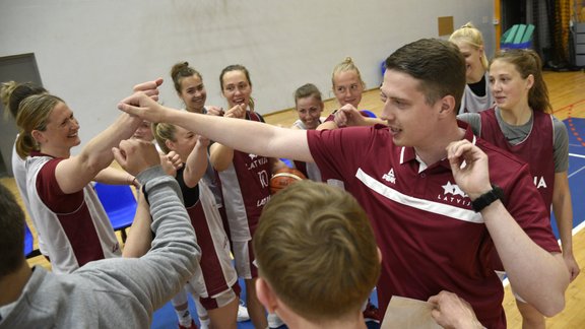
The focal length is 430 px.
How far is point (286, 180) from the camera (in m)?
3.102
